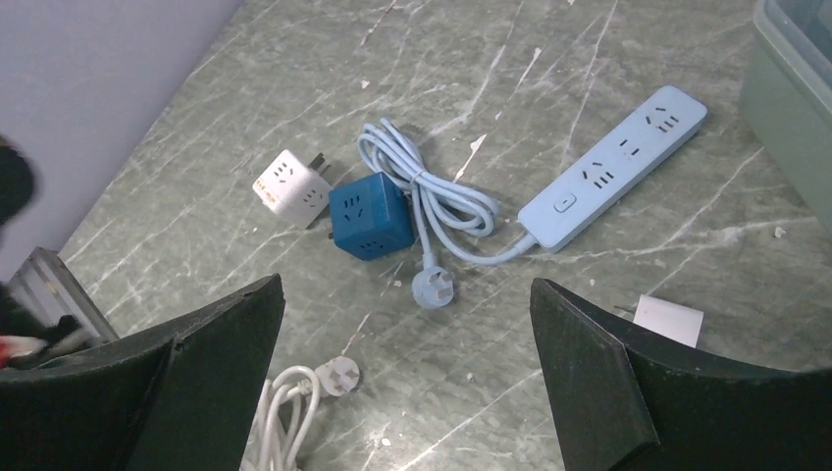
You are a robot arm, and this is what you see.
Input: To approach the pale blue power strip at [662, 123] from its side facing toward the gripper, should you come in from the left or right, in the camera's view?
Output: left
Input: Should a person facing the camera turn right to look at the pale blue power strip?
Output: no
